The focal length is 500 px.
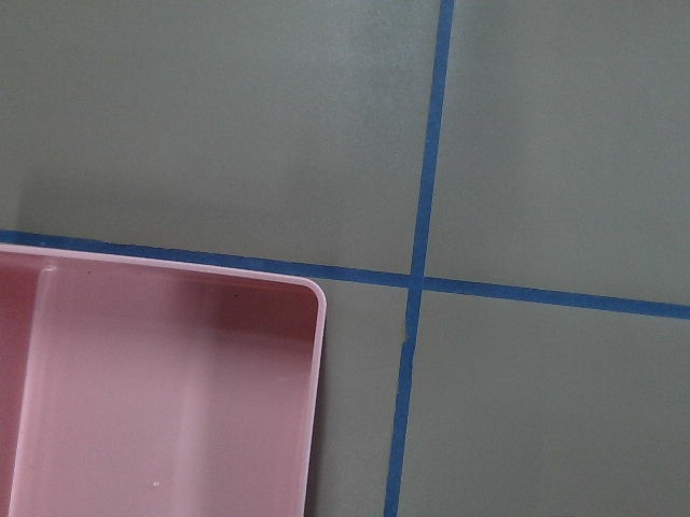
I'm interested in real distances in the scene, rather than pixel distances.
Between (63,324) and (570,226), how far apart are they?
0.393 meters

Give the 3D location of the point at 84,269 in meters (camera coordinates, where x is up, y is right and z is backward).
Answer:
(-0.010, -0.202, -0.384)

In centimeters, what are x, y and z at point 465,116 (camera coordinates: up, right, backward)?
(10.7, 9.1, -38.1)

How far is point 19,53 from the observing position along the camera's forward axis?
1.310 ft

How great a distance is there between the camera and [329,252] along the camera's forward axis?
380mm

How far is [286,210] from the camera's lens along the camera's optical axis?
0.383 meters

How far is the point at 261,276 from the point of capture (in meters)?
0.278

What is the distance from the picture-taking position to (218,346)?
14.87 inches

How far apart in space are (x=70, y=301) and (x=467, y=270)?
0.304 m

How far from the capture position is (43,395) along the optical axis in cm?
38.0

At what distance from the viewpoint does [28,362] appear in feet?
1.248

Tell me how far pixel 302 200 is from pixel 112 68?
18.6cm

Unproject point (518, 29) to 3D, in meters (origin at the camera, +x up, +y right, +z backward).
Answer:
(0.175, 0.132, -0.382)

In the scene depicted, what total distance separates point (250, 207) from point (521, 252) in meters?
0.208

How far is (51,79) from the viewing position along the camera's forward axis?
39.7 centimetres

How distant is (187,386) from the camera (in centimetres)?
37.7

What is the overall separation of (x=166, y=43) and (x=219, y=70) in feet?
0.159

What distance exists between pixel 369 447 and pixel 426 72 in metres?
0.288
